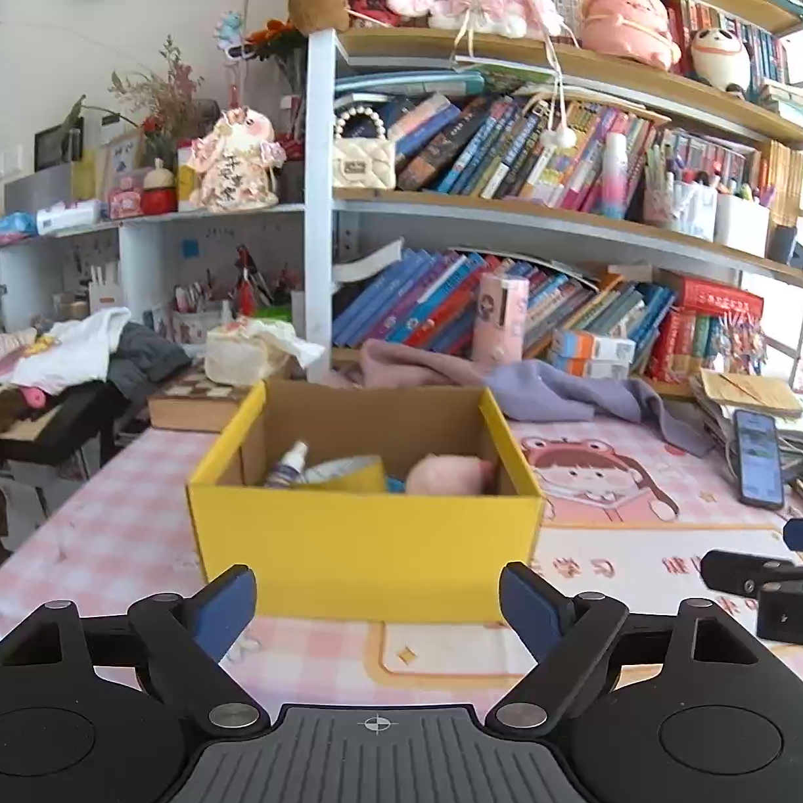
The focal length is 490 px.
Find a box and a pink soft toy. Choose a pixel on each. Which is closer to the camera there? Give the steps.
Box: pixel (372, 552), depth: about 32.5 cm
Pink soft toy: pixel (447, 475), depth: about 42.0 cm
Compare the depths: 32.5 < 42.0
Answer: box
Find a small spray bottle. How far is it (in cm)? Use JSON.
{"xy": [288, 465], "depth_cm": 47.7}
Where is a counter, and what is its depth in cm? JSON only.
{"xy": [115, 526], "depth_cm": 44.2}
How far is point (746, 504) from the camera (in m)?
0.52
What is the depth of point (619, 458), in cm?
62.2
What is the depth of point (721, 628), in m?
0.07
